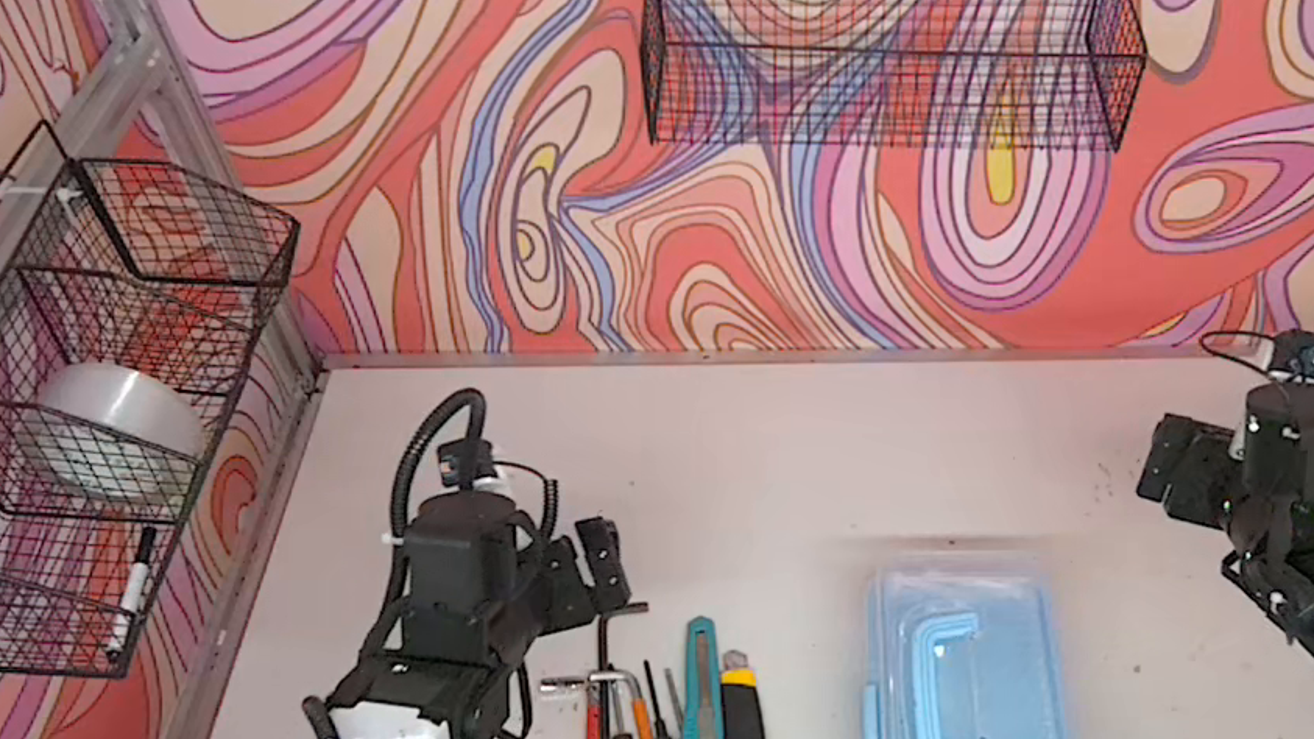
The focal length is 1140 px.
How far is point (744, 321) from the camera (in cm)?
125.1
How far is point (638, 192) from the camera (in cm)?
113.3
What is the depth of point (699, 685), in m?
0.962
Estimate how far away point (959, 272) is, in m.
1.209
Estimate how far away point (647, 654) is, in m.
0.999
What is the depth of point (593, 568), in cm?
80.2
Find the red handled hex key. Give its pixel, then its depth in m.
(591, 738), 0.941 m
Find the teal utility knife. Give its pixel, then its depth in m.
(703, 663), 0.984 m
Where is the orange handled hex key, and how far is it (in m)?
(635, 697), 0.971 m
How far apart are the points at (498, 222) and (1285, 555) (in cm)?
81.7
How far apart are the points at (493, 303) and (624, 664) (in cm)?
45.4
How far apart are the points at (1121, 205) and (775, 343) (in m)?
0.393
